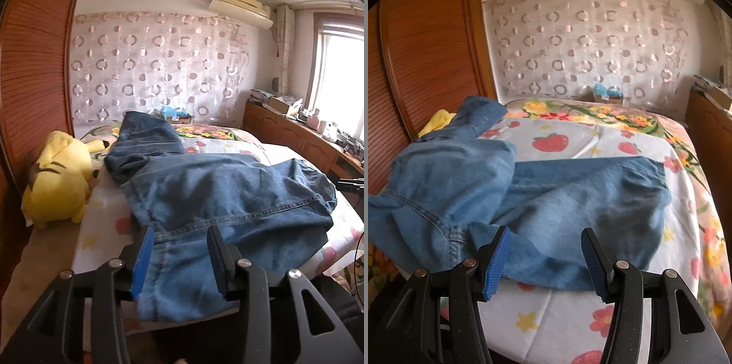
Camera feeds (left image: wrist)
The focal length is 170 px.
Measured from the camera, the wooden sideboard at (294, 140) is 145 cm away.
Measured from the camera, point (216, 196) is 23 cm away.
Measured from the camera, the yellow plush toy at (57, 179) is 40 cm away.
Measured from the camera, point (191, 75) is 179 cm away.
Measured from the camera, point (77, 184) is 48 cm away.
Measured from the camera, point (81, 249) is 19 cm away.
